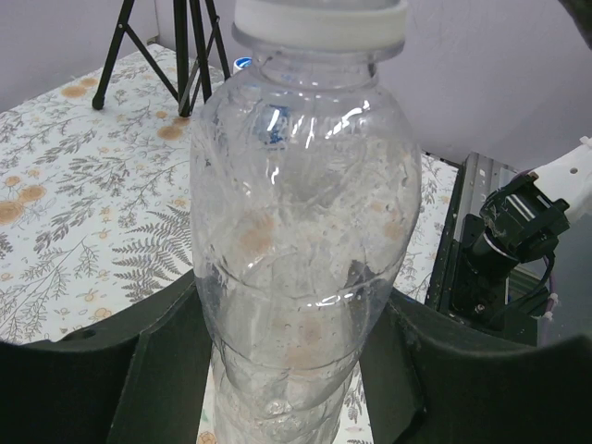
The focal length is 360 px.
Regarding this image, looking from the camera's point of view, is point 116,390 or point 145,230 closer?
point 116,390

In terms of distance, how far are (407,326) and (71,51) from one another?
31.63 inches

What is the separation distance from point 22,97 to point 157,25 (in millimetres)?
355

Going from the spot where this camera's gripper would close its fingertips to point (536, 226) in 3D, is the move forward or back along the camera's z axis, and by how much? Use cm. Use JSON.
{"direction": "forward", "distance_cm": 25.8}

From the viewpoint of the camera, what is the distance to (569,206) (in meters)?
0.394

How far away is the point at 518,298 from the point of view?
1.649 ft

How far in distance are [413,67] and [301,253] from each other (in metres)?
0.694

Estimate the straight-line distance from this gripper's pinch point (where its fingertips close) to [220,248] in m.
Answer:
0.073

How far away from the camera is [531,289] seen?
51.4 cm

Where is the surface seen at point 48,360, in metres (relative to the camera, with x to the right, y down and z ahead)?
(-0.030, 0.017, 0.044)

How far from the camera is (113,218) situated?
0.474 meters

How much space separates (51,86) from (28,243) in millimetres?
377

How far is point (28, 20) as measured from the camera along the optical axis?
0.575 meters

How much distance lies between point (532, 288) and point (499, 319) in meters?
0.102

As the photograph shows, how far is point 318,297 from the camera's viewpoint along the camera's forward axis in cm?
7.5

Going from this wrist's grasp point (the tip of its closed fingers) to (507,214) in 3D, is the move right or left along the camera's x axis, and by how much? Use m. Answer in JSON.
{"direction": "right", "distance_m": 0.263}

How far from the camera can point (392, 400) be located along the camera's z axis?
3.44 inches

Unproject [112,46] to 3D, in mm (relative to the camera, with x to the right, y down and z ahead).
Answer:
(-266, -269, 541)

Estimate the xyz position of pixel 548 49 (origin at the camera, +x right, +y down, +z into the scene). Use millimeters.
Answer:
(408, -276, 562)

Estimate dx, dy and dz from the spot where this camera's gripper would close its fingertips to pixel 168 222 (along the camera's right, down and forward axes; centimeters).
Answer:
(-15.9, -2.2, 33.6)

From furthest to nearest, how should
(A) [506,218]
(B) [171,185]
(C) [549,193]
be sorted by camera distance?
(B) [171,185] > (A) [506,218] > (C) [549,193]

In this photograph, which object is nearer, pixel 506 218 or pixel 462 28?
pixel 506 218

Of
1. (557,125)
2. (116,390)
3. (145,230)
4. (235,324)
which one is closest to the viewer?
(116,390)

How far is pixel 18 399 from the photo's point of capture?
4.3 cm

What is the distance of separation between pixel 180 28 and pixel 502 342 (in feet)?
1.881

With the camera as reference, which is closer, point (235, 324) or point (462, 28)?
point (235, 324)

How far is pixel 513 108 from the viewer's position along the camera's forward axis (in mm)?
637
